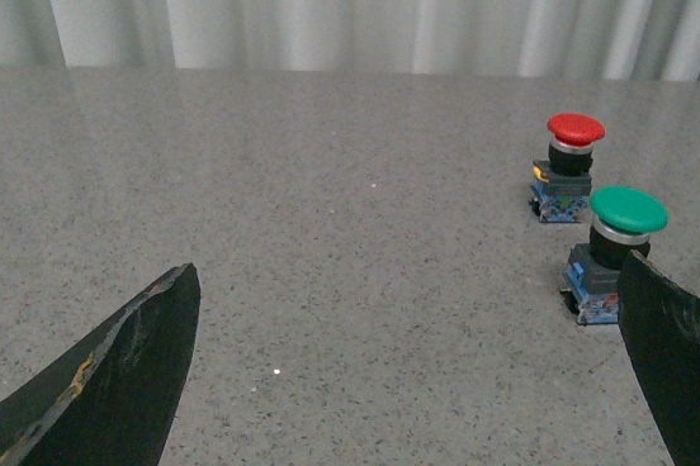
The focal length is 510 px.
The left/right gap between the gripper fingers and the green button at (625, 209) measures 134mm to the right.
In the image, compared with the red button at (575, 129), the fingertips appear lower.
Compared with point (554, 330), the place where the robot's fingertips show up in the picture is higher.
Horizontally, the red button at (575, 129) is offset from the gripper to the right.
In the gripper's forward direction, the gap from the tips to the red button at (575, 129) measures 236mm.
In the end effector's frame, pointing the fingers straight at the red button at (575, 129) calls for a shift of 144mm to the right and 80mm down.
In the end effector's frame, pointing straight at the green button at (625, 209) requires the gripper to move down.
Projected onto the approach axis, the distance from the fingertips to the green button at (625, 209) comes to 141mm.
